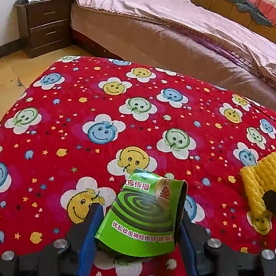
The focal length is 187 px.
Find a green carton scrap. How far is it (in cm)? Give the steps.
Position in the image: (145, 220)
Edges: (111, 206), (179, 225)
Apparent size = sqrt((179 - 111)**2 + (225 - 206)**2) = 71 px
Actual size ~ 4.1 cm
Depth = focal length * actual size / apparent size = 187 * 4.1 / 71 = 10.8 cm
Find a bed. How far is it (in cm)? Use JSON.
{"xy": [172, 30], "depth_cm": 79.7}
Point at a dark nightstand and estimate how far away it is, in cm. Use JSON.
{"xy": [45, 27], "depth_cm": 107.7}
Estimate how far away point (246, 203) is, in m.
0.154
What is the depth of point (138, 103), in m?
0.205
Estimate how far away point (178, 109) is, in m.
0.211
